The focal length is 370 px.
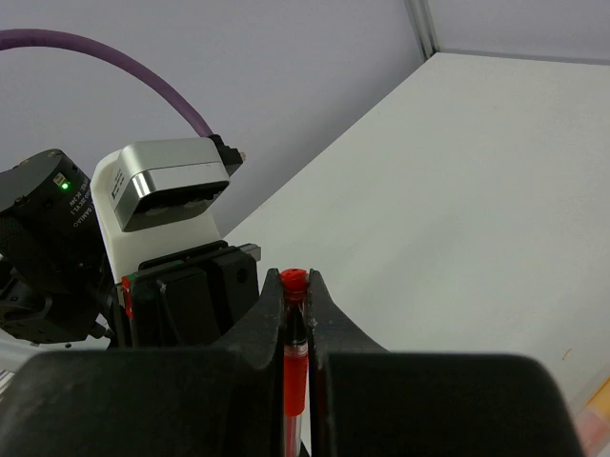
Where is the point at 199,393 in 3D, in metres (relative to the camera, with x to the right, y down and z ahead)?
(-0.009, 0.014, 0.032)

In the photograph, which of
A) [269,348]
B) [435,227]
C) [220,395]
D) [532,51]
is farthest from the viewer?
[532,51]

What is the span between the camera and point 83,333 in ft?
0.859

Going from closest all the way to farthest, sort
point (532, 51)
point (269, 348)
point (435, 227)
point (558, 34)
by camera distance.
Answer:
point (269, 348) < point (435, 227) < point (558, 34) < point (532, 51)

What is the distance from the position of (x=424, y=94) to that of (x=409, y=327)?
46.8 cm

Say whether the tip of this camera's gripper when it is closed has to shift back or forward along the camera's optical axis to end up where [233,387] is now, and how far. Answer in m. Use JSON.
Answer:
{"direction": "back", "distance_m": 0.110}

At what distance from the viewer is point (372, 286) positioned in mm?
476

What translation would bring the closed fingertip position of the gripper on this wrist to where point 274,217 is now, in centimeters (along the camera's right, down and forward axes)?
(-4.8, -4.2, 52.0)

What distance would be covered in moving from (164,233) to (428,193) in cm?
43.2

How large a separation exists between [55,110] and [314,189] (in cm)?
41.6

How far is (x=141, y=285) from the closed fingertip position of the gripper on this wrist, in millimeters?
70

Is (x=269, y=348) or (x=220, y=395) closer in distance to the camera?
(x=220, y=395)

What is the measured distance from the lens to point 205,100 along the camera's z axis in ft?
2.097

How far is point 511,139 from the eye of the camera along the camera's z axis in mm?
523

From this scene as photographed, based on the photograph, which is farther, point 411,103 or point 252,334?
point 411,103

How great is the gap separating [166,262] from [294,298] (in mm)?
89

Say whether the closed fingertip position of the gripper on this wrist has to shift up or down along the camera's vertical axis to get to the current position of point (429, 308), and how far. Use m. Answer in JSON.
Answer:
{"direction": "down", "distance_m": 0.069}

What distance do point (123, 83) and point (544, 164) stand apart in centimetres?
61.0

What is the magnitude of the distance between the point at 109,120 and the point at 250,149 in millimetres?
246

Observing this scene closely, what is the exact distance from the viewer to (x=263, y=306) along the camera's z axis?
106 mm

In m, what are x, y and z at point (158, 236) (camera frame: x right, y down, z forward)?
(-0.070, 0.004, 0.180)

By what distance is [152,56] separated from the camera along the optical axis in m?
0.573

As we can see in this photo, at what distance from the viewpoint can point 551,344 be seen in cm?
34.1

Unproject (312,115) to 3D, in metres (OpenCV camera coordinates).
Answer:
(0.018, -0.230, 0.754)

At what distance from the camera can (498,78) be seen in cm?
62.3

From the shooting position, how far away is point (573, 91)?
0.527 m

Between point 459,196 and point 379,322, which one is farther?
point 459,196
